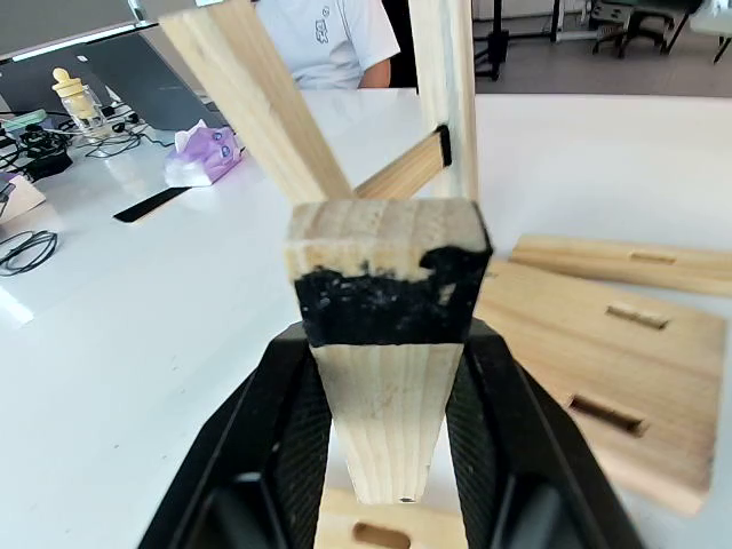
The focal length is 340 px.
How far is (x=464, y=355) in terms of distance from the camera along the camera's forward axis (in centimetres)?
7.1

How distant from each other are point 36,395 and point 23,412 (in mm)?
17

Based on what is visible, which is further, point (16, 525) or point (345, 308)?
point (16, 525)

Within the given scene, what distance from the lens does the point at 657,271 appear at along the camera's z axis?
27.8cm

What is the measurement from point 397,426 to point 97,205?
0.773 metres

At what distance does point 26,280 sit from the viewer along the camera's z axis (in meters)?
0.473

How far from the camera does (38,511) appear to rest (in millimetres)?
234

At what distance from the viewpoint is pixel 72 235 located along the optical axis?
55.5 centimetres

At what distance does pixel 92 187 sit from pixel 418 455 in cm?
89.6

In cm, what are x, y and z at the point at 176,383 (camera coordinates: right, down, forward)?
(-17.2, 7.4, 29.6)

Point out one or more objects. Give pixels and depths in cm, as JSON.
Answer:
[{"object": "short crossbar", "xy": [384, 344], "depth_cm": 6.5}]

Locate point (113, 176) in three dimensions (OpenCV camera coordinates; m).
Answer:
(-0.556, -0.252, 0.732)

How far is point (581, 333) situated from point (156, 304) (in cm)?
40.9

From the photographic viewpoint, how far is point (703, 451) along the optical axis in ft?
0.561

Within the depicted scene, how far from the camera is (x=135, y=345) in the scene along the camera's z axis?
0.339 m

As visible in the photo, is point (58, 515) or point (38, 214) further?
point (38, 214)

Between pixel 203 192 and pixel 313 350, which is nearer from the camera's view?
pixel 313 350

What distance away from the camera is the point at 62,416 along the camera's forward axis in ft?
0.952
